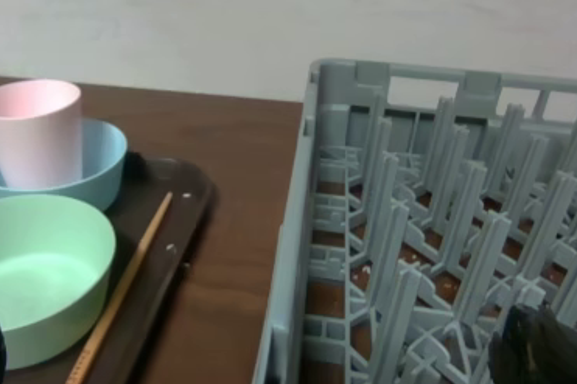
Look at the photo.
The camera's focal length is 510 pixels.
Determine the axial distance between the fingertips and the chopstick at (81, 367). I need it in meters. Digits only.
0.131
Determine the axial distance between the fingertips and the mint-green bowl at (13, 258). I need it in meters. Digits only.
0.210
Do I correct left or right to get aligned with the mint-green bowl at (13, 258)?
left
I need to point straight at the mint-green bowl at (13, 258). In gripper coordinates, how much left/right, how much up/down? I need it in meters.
left: 0.155, then down: 0.125
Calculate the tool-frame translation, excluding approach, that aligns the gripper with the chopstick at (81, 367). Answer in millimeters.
left: 87, then down: 141
